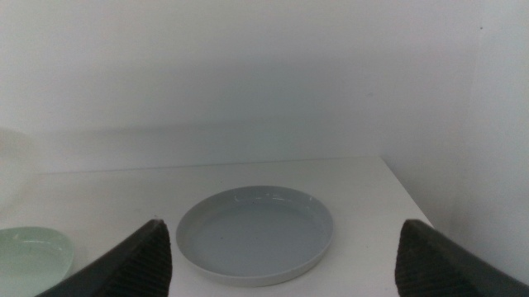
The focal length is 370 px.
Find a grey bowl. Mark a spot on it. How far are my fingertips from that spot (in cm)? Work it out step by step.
Where the fingertips would meet: at (285, 247), depth ≈ 11.9 cm
Grey bowl: at (254, 233), depth ≈ 45.8 cm
Forward = object depth − fingertip depth = 45.8 − 11.9 = 33.9 cm
Right of the fingertips ≈ -2.0 cm
Down from the fingertips ≈ 7.4 cm
Distance = √(forward² + right² + down²) = √(33.9² + (-2.0)² + 7.4²) = 34.8 cm
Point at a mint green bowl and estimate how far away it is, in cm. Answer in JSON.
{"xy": [35, 247], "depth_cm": 45.4}
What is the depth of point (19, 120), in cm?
63.4
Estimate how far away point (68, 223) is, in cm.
50.6
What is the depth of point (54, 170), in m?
0.670
